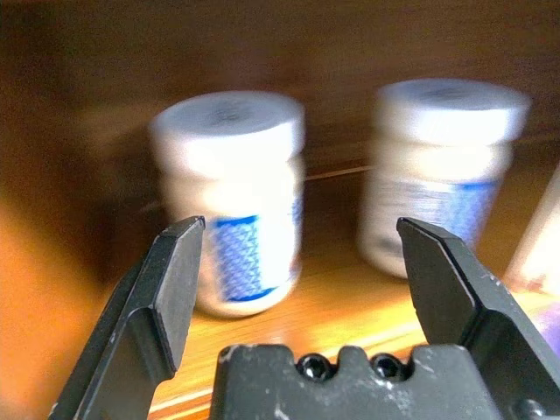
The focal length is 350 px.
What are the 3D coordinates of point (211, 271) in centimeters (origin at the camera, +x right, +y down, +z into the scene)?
(-3.6, 3.0, 18.1)

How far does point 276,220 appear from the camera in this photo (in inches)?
6.80

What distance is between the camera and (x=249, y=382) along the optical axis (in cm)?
5.9

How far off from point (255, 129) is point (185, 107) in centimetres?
5.5

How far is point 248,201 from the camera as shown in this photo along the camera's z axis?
6.25 inches

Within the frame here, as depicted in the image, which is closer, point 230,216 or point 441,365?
point 441,365

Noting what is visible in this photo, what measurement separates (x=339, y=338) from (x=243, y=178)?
0.10 m

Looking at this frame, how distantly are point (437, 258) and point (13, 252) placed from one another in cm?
15.4

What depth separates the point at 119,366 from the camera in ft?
0.21

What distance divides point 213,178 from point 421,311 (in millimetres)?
98

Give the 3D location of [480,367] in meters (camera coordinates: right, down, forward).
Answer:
(0.042, 0.032, 0.073)

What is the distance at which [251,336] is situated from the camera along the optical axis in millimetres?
193

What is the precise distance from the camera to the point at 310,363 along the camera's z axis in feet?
0.21

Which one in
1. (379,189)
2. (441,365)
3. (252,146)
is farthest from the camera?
(379,189)

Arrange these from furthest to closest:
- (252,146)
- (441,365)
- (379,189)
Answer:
(379,189), (252,146), (441,365)

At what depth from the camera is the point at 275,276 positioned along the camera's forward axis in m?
0.19

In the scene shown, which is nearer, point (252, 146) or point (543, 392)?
point (543, 392)

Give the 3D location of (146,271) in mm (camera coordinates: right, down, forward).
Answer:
(-30, 13, 79)

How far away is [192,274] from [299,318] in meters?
0.12

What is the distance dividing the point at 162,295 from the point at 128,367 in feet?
0.05

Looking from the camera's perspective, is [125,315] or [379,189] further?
[379,189]

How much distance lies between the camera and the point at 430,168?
178mm

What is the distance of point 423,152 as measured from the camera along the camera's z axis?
0.17 meters
